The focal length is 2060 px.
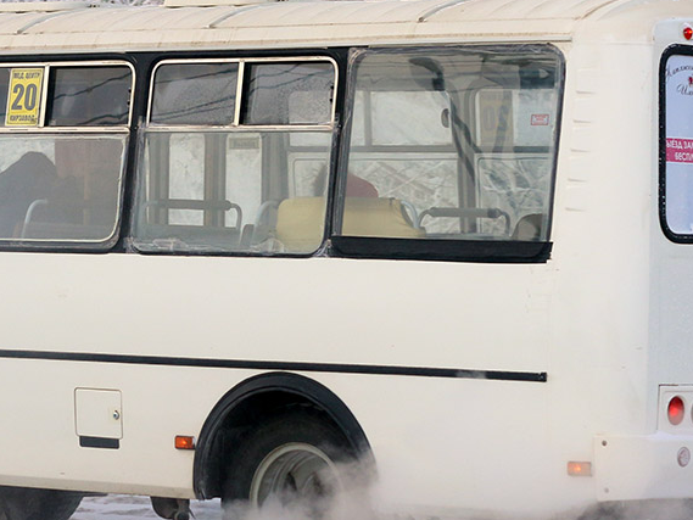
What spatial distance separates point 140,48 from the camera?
9.72 m

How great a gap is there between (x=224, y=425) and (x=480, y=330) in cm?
141

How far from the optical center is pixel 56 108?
10.0 meters

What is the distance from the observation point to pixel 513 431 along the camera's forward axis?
8.40m

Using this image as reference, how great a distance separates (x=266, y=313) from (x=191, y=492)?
0.93 metres

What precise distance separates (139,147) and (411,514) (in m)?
2.25

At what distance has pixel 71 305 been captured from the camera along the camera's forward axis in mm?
9749

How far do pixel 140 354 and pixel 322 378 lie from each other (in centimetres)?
102

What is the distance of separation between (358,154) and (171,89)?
1.11 m

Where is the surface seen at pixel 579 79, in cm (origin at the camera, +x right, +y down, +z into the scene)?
(95, -73, 842)

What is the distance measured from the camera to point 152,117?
9.65 m

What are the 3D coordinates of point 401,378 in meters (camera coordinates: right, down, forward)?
(0.23, 0.50, 8.74)

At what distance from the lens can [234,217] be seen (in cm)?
931

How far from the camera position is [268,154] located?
927 cm

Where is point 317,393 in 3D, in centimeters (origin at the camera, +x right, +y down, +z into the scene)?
(-13, 58, 894)

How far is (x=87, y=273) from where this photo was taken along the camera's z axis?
383 inches

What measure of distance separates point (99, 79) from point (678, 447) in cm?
341

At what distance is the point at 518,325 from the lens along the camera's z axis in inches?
331
